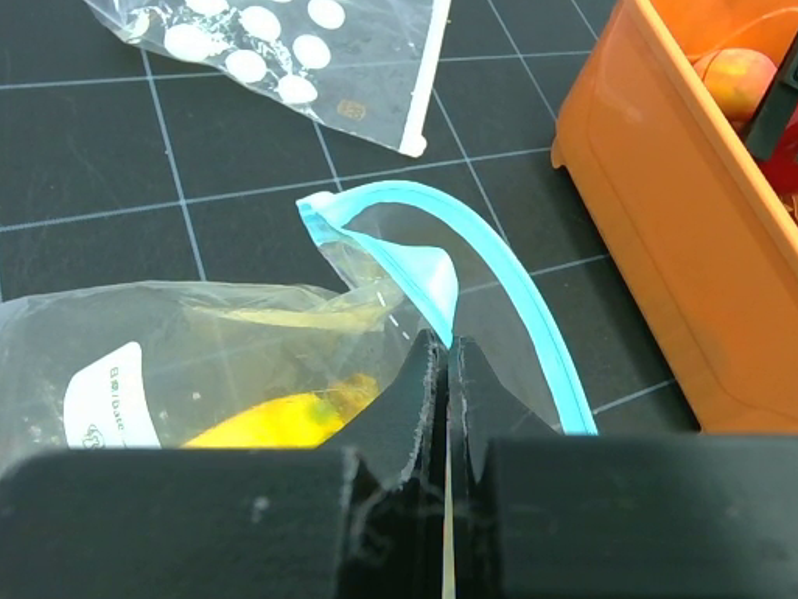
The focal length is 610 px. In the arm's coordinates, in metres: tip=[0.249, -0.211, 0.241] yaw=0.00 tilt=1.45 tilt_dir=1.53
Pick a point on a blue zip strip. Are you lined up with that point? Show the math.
Blue zip strip: pixel (327, 212)
Where the gripper would land, going straight down: (448, 352)
Offset right in the picture ~ -0.031 m
Offset up in the picture ~ 0.063 m
Picture right, in the arm's axes = (cos(yaw), sin(yaw)) = (cos(0.00), sin(0.00)) = (1.000, 0.000)
Picture up, in the arm's axes = (-sin(yaw), cos(yaw)) = (0.000, 1.000)
Move = offset right * picture right + offset up * picture up = -0.031 * (1.000, 0.000) + 0.063 * (0.000, 1.000) = (-0.031, 0.063) m
Target = tip + move = (0.249, -0.211) + (-0.031, 0.063) = (0.218, -0.148) m
Length of the move = sqrt((-0.031)**2 + 0.063**2) = 0.070 m
Lined up (within 0.02 m)? 0.070 >= 0.02, so no
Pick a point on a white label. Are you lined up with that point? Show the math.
White label: pixel (106, 413)
Where the gripper would land, going straight down: (448, 352)
Offset right in the picture ~ -0.118 m
Offset up in the picture ~ 0.045 m (measured in the arm's xy plane; from this camera angle, the point appears below the landing spot)
Picture right, in the arm's axes = (cos(yaw), sin(yaw)) = (cos(0.00), sin(0.00)) = (1.000, 0.000)
Picture up, in the arm's axes = (-sin(yaw), cos(yaw)) = (0.000, 1.000)
Move = offset right * picture right + offset up * picture up = -0.118 * (1.000, 0.000) + 0.045 * (0.000, 1.000) = (-0.118, 0.045) m
Target = tip + move = (0.249, -0.211) + (-0.118, 0.045) = (0.131, -0.166) m
Length of the move = sqrt((-0.118)**2 + 0.045**2) = 0.126 m
Lined up (within 0.02 m)? 0.126 >= 0.02, so no
